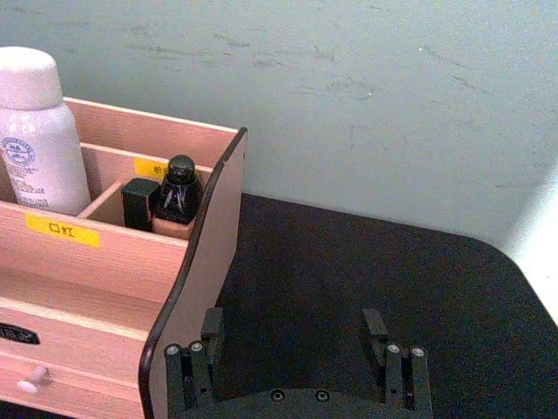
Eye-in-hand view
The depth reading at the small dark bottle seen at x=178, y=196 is 21.8 cm.
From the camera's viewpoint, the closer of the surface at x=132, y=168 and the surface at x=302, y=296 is the surface at x=132, y=168.
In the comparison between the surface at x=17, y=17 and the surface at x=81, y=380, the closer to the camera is the surface at x=81, y=380.
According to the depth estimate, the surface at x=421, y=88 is 36.2 cm from the camera.
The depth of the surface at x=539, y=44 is 32.4 cm.
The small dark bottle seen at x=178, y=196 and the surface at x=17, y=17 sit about 35.1 cm from each other.
